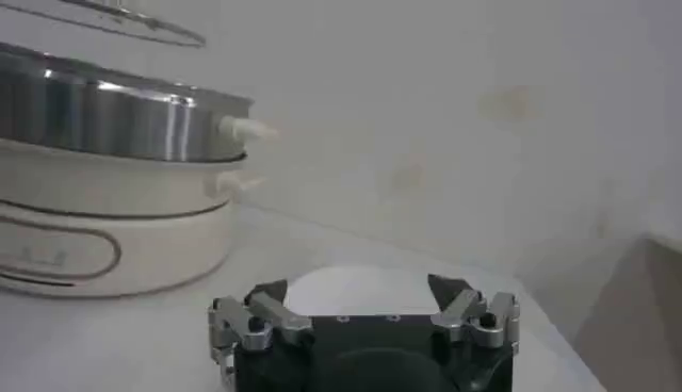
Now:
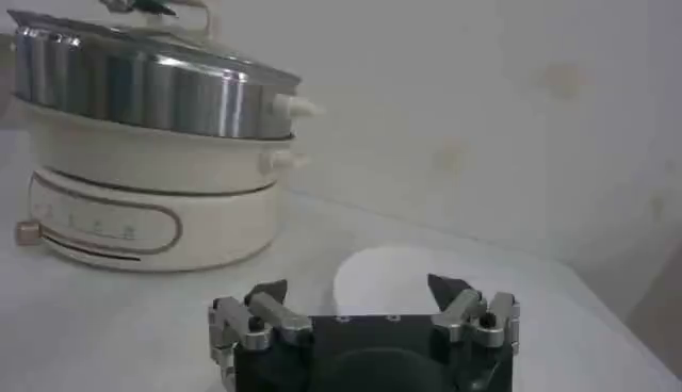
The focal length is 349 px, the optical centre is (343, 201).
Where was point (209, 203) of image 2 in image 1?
[152, 227]
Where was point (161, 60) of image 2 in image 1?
[101, 85]
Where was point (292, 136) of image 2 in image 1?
[243, 158]
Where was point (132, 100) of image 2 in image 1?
[69, 124]
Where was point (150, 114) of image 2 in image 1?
[89, 139]
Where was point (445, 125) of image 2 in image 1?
[403, 146]
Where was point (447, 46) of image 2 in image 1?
[404, 70]
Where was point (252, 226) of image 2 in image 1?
[199, 248]
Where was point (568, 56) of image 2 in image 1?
[516, 85]
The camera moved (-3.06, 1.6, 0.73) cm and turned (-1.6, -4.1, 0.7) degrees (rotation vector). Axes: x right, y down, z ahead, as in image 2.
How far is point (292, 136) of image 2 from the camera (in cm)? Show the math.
In image 1: (243, 158)
Lens distortion: small
Corrected for the turn = (243, 158) rotated by (1.6, 4.1, -0.7) degrees = (269, 150)
Shift in x = 269 − 292 = -23 px
Pixels from centre = 269 − 343 = -74 px
Depth = (focal length × move right − pixels from centre × move ahead) / shift = (349 × (-3.06) − (-74) × 0.73) / (-23) = (-1067.94 − (-54.02)) / (-23) = -1013.92 / (-23) = 44.1 cm
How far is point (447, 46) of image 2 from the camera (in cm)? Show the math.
In image 1: (404, 70)
Lens distortion: small
Corrected for the turn = (404, 70) rotated by (1.6, 4.1, -0.7) degrees = (429, 56)
Shift in x = 429 − 447 = -18 px
Pixels from centre = 429 − 343 = 86 px
Depth = (focal length × move right − pixels from centre × move ahead) / shift = (349 × (-3.06) − 86 × 0.73) / (-18) = (-1067.94 − 62.78) / (-18) = -1130.72 / (-18) = 62.8 cm
